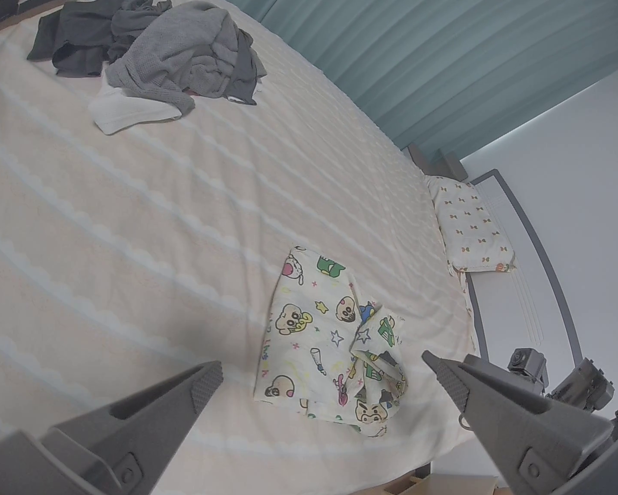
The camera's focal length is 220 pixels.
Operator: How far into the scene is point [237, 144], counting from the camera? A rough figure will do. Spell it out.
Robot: Three hundred ninety-one millimetres
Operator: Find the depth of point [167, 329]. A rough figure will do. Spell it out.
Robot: Two hundred ten millimetres
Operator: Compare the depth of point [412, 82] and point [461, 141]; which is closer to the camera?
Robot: Point [412, 82]
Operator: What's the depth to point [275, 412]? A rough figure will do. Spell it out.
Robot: Two hundred thirty-six millimetres
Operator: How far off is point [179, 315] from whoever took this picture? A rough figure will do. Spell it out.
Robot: Two hundred twenty-five millimetres
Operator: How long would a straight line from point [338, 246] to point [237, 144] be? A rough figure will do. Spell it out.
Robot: Two hundred seventy-nine millimetres
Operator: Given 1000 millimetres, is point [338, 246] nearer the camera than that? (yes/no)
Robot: Yes
